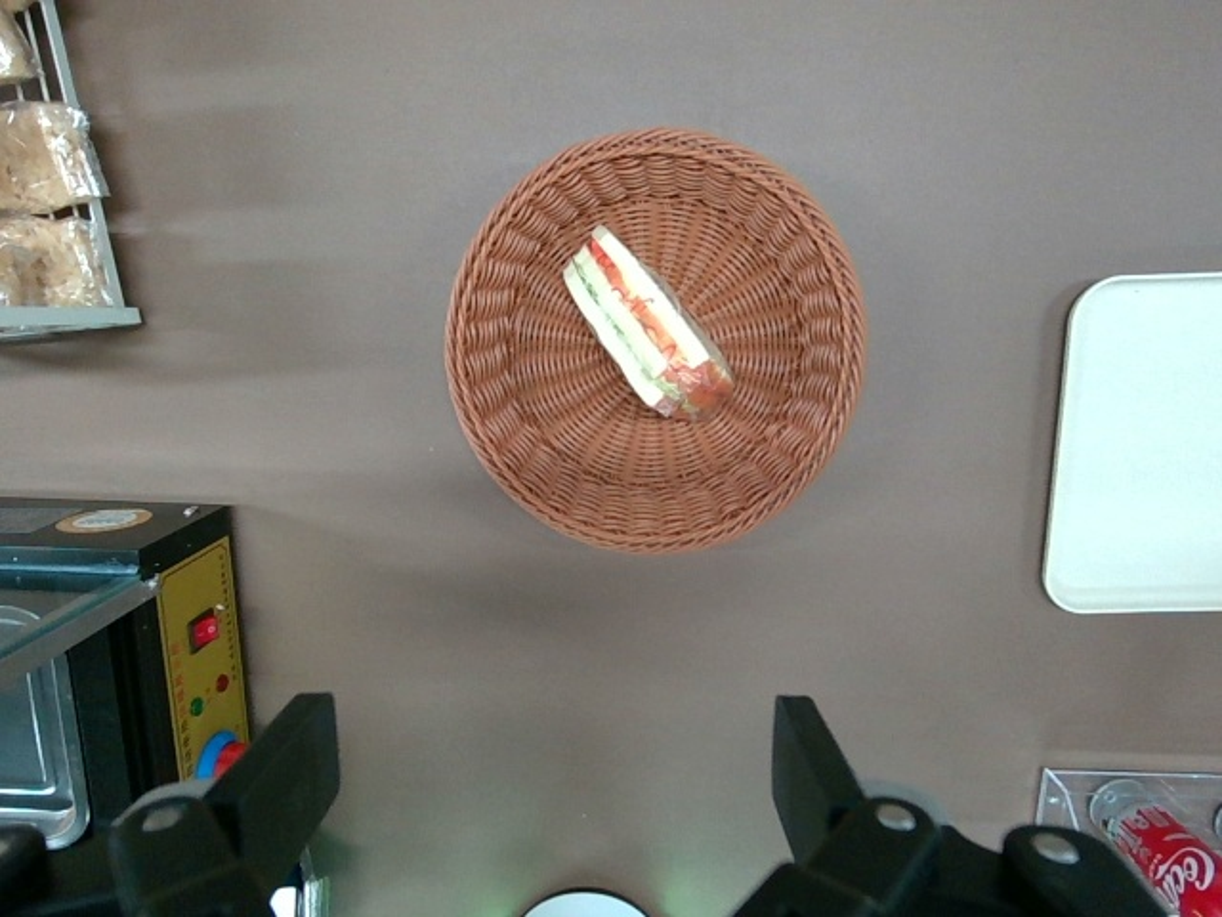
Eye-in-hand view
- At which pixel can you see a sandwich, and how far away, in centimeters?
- (648, 321), 47 cm
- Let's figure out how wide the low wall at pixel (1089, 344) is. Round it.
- No low wall visible.
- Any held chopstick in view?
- Nope.
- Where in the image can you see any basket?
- (518, 421)
